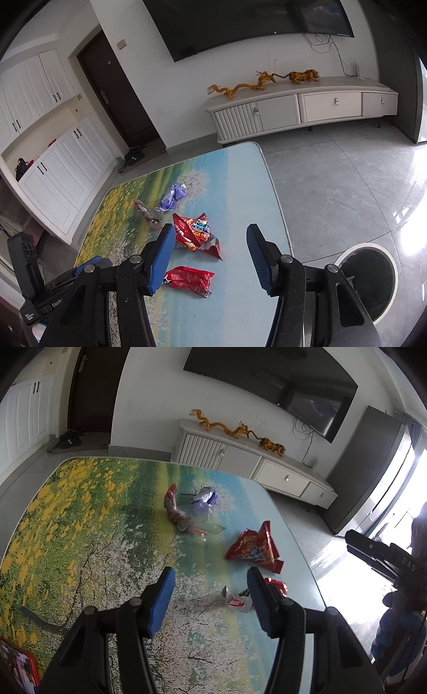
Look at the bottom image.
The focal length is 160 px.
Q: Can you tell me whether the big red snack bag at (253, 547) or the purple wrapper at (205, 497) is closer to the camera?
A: the big red snack bag
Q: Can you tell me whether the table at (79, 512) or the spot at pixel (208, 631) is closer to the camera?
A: the spot at pixel (208, 631)
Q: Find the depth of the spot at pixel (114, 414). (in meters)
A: about 0.938 m
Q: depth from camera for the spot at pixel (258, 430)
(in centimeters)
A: about 120.9 cm
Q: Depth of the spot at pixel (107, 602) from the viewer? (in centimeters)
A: about 14.6 cm
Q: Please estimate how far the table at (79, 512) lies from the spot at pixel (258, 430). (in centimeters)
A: about 143.8 cm
